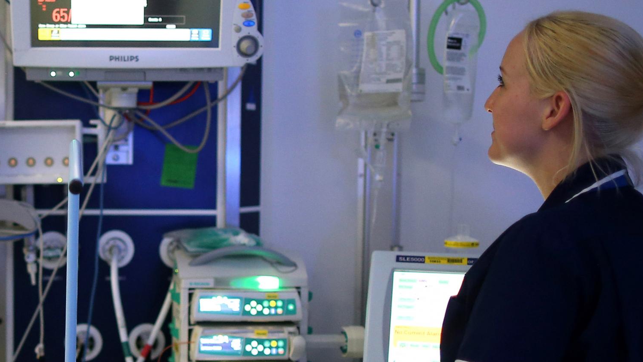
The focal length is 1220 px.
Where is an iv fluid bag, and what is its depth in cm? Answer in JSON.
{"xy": [374, 67], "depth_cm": 265.9}
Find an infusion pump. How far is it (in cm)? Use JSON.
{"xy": [242, 340], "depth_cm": 245.8}
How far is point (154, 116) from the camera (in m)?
2.80
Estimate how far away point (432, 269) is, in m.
2.31
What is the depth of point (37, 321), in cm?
283.2
